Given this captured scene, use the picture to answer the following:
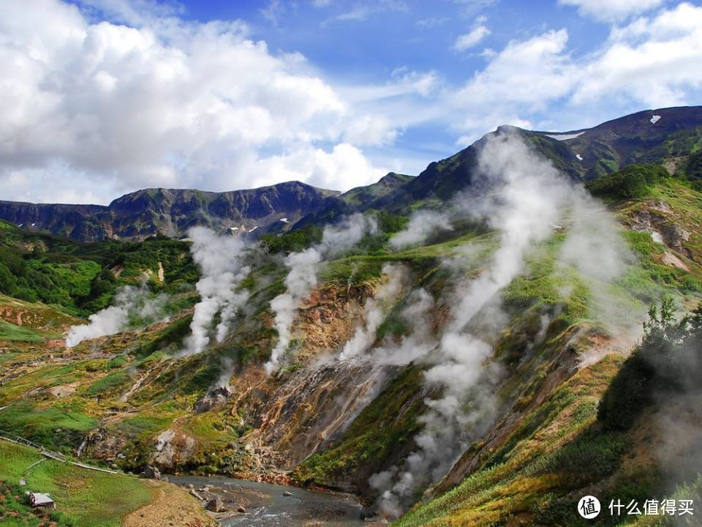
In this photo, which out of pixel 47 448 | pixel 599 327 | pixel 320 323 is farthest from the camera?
pixel 320 323

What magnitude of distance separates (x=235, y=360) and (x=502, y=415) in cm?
4191

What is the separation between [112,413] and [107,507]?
99.0 feet

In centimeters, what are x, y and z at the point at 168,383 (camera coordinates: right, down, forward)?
(-2417, 1593, 6888)

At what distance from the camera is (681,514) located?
14.5m

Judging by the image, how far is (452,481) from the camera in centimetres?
3259

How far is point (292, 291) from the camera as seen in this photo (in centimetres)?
7750

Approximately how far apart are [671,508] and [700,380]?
8560 millimetres

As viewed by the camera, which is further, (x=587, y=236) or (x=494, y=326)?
(x=587, y=236)

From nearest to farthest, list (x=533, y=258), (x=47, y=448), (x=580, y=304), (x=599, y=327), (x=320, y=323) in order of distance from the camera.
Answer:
(x=599, y=327) → (x=580, y=304) → (x=47, y=448) → (x=533, y=258) → (x=320, y=323)

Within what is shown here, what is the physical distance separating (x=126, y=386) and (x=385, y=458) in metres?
43.6

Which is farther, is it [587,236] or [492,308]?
[587,236]

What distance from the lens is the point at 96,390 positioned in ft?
229

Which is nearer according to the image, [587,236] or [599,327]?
[599,327]

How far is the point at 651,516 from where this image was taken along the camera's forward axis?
50.1ft

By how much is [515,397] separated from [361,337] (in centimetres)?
3399

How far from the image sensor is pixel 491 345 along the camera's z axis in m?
46.5

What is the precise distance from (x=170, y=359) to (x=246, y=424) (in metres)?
23.3

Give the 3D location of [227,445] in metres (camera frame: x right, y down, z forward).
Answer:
(-12.98, 19.14, 54.78)

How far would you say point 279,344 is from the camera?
69.4 m

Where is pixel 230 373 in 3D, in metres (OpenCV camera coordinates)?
(-15.67, 14.34, 67.75)

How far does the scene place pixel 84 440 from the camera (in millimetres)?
53594

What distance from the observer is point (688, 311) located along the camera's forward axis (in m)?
42.4
